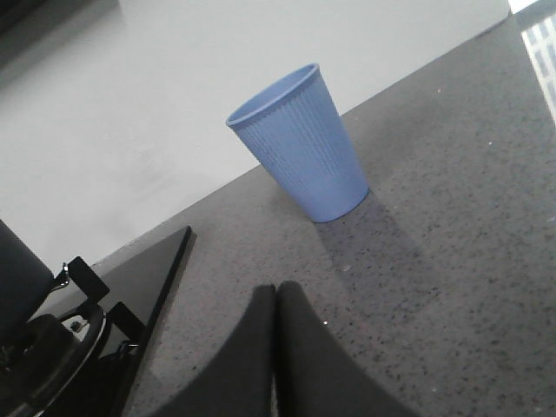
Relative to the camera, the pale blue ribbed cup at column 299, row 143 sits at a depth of 30.0cm.
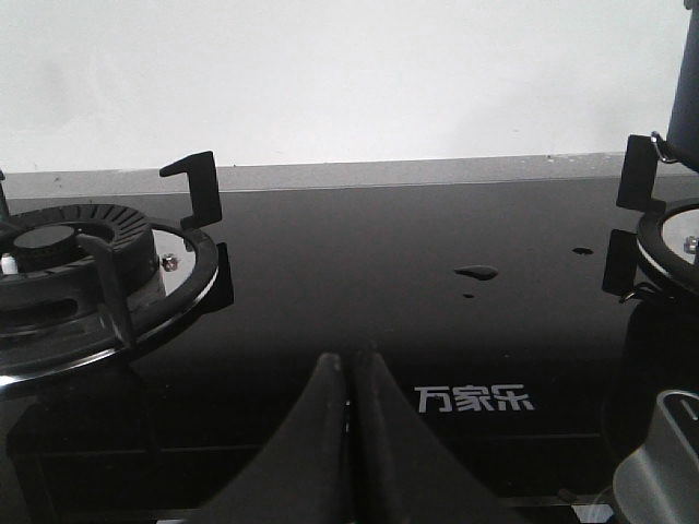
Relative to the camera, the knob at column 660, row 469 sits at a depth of 15.9cm.
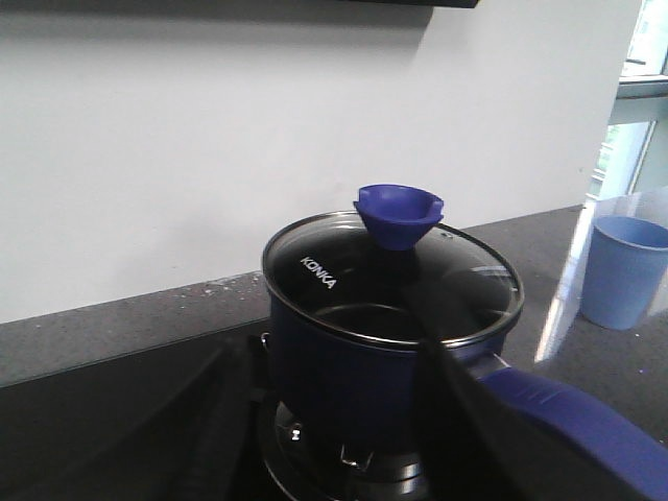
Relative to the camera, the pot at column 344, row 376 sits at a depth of 28.5cm.
